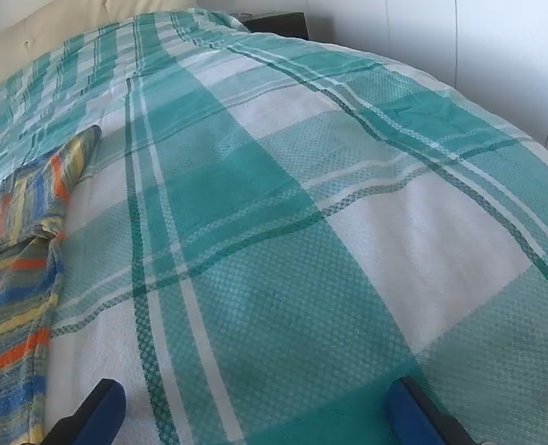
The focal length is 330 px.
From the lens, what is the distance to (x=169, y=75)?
452 mm

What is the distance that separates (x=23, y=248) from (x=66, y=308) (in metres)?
0.095

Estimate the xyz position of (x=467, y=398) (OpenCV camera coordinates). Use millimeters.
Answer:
(69, 56, 86)

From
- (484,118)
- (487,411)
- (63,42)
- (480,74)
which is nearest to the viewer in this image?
(487,411)

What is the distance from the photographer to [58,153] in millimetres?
297

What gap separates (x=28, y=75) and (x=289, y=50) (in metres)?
1.424

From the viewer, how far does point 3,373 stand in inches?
4.42

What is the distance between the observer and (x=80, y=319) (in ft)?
0.460

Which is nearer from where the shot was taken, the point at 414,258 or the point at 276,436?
the point at 276,436

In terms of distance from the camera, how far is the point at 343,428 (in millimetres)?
89

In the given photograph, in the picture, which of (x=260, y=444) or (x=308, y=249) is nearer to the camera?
(x=260, y=444)

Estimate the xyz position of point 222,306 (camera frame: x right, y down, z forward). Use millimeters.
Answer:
(-22, 35, 133)

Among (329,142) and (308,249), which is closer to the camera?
(308,249)

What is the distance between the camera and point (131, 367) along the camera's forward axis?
11.6cm

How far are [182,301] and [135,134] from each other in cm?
22.9

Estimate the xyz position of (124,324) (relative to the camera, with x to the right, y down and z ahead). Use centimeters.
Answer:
(-6.9, 4.5, 13.4)

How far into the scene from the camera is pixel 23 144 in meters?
0.420

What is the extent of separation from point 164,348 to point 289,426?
6.1 cm

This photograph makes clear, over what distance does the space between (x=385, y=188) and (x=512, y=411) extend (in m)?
0.124

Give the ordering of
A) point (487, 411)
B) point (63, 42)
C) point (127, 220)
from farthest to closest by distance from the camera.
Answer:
1. point (63, 42)
2. point (127, 220)
3. point (487, 411)

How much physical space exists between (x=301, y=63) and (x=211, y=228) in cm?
26.7

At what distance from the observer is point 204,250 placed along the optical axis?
0.160m

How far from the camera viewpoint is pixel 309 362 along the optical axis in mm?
109
